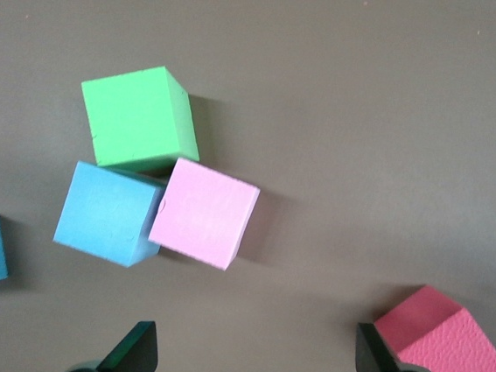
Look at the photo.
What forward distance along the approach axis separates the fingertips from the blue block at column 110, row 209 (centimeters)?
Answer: ~8.2 centimeters
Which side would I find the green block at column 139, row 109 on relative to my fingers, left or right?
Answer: left
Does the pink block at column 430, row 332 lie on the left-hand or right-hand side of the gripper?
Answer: right
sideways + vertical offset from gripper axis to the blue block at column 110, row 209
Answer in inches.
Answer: left by 4.3 inches / up by 2.3 inches
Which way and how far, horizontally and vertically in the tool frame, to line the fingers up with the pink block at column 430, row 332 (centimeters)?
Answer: right by 11.9 centimeters / down by 2.9 centimeters
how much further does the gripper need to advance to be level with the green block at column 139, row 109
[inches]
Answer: ~3.2 inches
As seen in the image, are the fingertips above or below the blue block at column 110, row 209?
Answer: below
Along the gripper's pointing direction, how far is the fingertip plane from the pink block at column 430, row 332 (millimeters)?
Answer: ~74 millimeters
